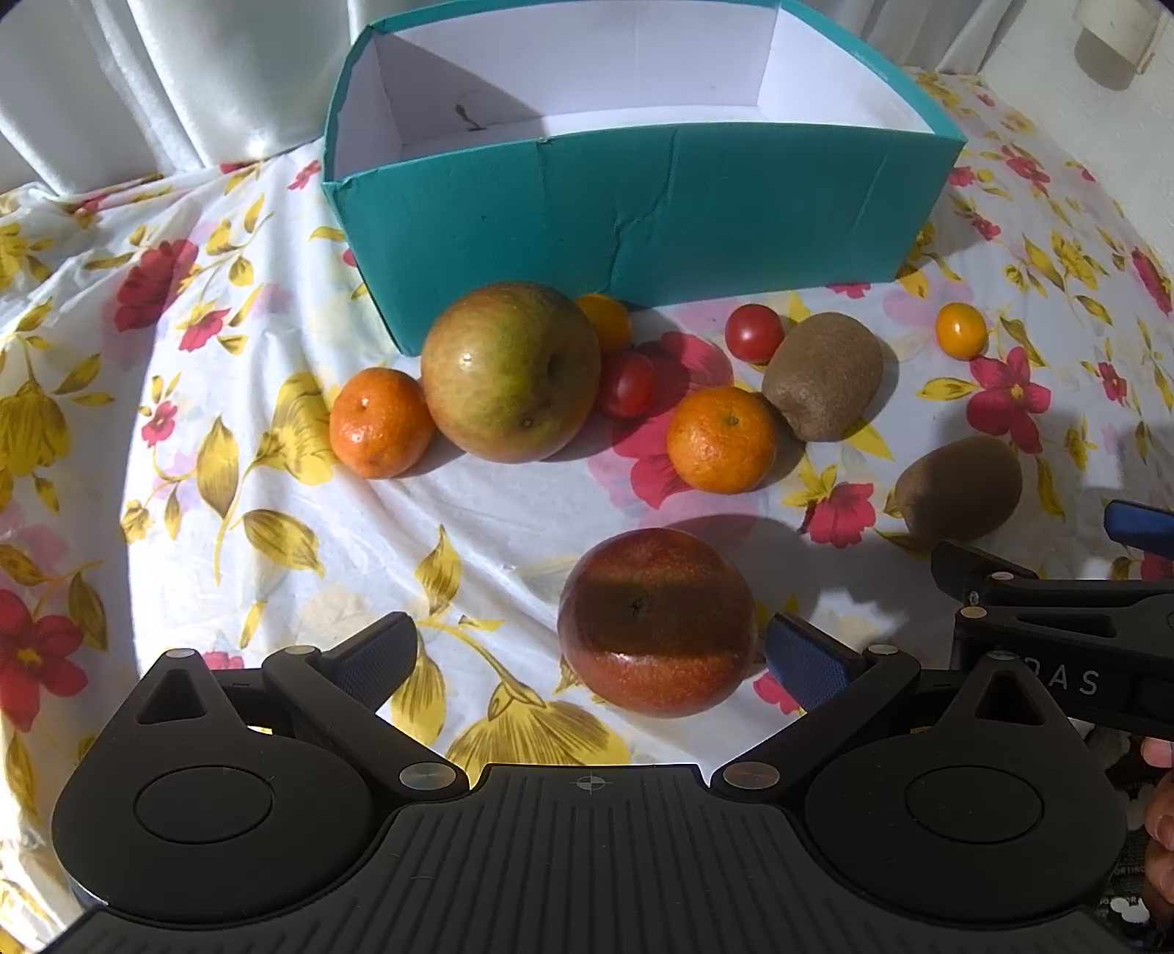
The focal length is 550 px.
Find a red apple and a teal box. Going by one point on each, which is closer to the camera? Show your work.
Red apple: pixel (655, 621), depth ~ 16.1 cm
Teal box: pixel (646, 213), depth ~ 20.5 cm
Depths: 16.1 < 20.5
Answer: red apple
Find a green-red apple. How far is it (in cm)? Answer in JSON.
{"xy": [511, 371], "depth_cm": 18.3}
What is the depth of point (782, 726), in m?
0.19
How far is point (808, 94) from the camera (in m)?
0.30
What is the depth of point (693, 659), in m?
0.16
